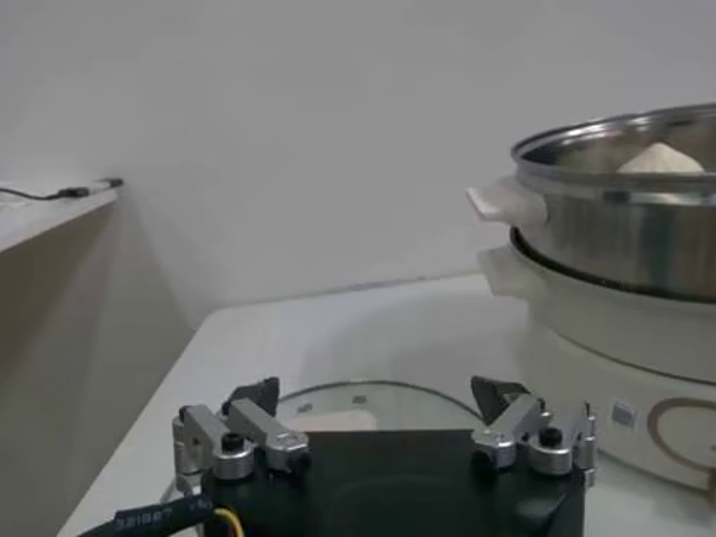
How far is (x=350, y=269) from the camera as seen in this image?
724mm

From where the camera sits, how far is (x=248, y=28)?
616 mm

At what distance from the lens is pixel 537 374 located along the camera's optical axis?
1.369ft

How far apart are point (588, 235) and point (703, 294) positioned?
0.230 ft

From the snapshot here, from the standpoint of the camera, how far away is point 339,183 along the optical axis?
68.1 centimetres

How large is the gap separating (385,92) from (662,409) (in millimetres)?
489

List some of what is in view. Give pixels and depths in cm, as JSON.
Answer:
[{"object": "steamer", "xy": [668, 221], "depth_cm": 26.4}]

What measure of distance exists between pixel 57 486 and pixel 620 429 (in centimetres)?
98.9

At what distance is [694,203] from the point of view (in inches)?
9.91

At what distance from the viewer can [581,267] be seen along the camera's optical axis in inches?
12.65

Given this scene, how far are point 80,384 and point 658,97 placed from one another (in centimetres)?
98.3

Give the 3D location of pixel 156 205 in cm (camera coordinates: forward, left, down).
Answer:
(70.1, 29.7, -9.3)

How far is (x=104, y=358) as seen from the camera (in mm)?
790

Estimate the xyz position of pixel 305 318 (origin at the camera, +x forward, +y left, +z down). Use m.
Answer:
(0.661, 0.073, 0.069)

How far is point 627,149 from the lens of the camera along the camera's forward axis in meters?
0.46

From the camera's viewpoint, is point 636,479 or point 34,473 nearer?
point 636,479

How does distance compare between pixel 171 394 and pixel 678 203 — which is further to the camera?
pixel 171 394

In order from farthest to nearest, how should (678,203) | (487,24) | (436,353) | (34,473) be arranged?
(34,473), (487,24), (436,353), (678,203)
